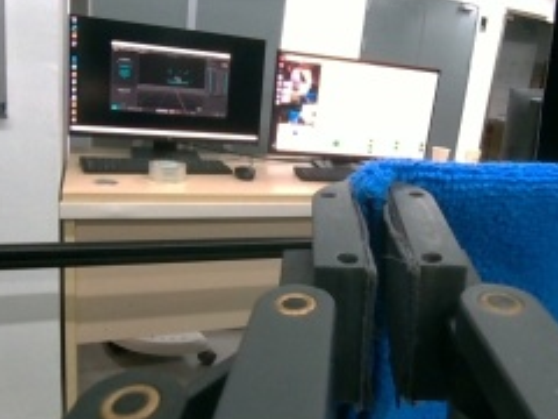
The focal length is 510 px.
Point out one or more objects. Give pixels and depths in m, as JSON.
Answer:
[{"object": "blue towel", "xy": [545, 266], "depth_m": 0.145}]

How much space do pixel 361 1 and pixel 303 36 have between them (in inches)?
19.48

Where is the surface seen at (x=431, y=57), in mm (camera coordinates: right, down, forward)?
(1221, -1219, 3921)

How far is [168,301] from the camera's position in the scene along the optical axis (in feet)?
4.702

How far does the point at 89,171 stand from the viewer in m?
1.423

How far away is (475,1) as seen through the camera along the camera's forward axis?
12.380 ft

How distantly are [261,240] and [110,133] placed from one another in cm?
77.4

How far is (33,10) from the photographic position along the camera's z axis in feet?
3.616

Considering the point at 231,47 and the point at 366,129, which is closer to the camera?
the point at 231,47

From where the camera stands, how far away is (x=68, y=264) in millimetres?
974

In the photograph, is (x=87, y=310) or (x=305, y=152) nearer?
(x=87, y=310)

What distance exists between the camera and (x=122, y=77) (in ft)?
5.198

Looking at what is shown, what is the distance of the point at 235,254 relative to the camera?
42.39 inches

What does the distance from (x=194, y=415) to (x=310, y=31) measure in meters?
3.562

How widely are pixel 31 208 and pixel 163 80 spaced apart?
24.68 inches

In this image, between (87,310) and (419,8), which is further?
(419,8)

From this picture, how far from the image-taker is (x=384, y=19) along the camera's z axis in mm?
3622

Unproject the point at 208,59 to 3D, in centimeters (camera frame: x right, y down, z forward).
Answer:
(-22.8, -49.1, 165.9)
